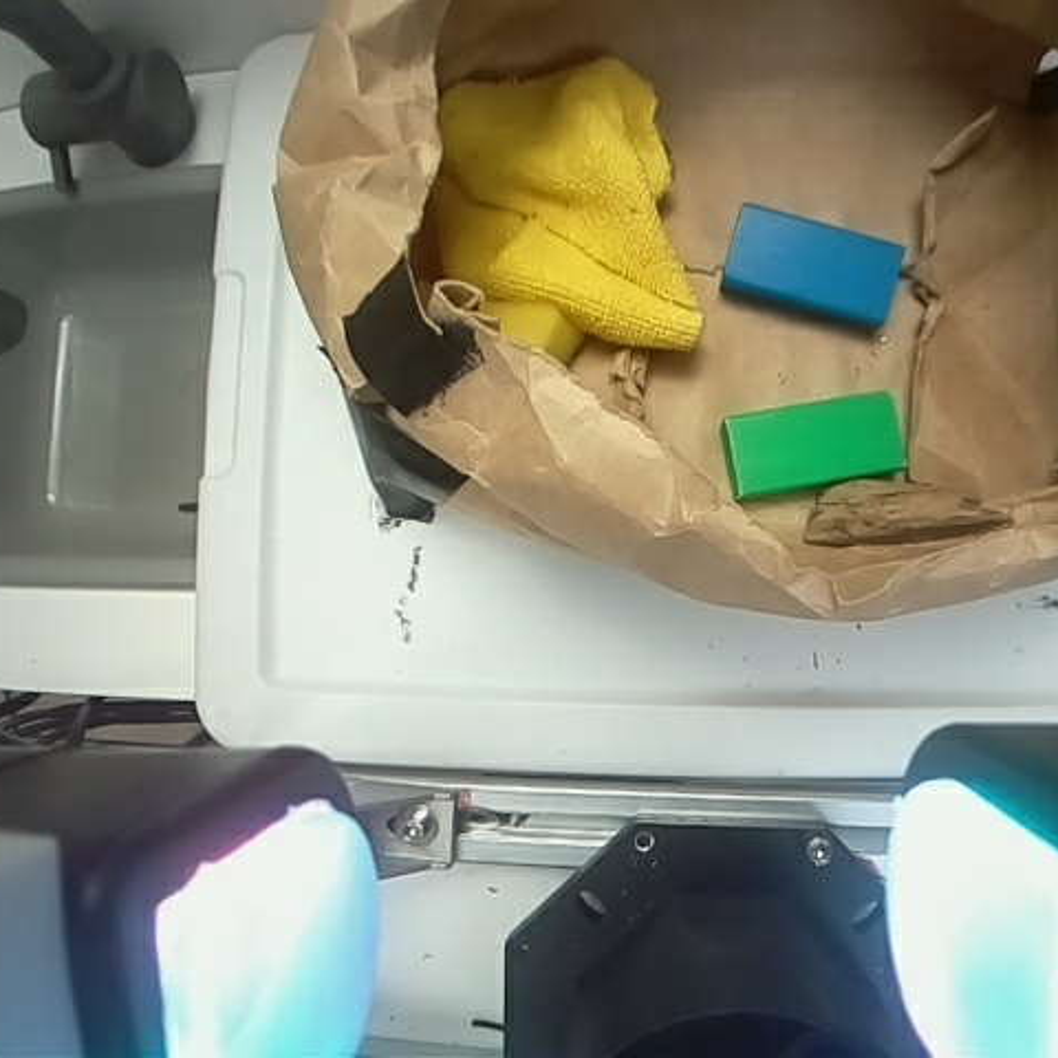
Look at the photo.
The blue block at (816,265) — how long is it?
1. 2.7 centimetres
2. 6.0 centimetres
2
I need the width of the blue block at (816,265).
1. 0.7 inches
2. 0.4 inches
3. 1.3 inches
3
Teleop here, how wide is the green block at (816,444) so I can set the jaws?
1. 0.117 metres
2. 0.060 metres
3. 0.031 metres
3
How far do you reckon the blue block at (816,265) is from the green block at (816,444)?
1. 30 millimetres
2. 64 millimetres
2
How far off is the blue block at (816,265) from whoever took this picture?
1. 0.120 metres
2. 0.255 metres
2
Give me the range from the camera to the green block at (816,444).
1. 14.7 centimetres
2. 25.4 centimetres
2
